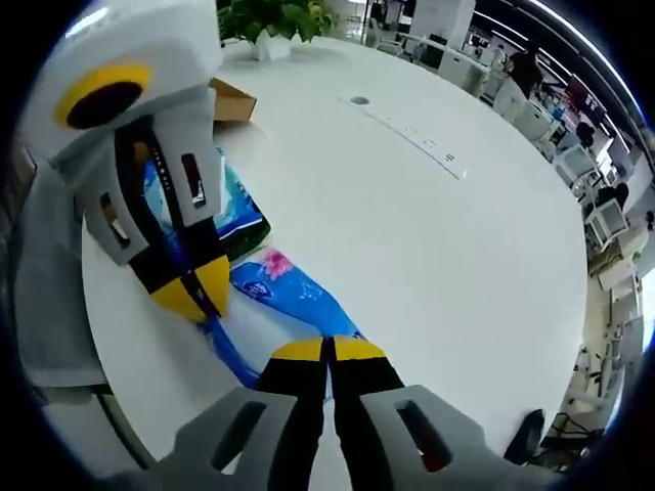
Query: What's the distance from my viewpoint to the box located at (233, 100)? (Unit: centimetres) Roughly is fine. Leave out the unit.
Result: 24
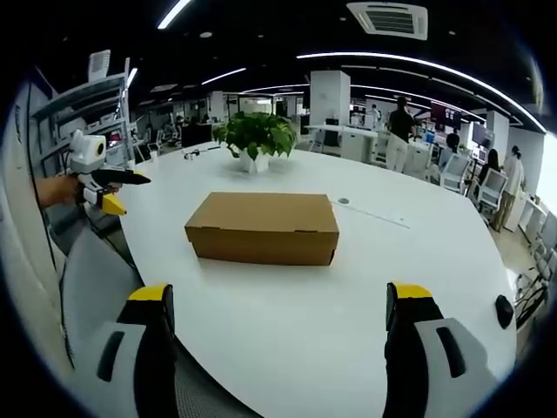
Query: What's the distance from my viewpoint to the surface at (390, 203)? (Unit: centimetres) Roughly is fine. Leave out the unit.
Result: 59
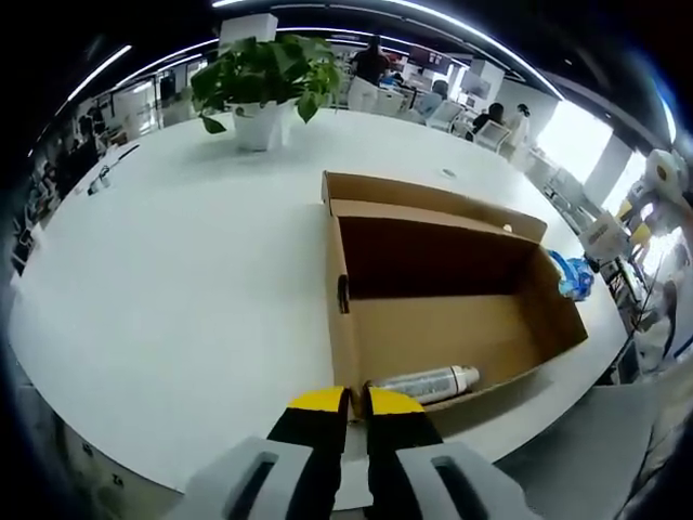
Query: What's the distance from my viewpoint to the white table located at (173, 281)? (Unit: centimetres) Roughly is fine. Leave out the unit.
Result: 21
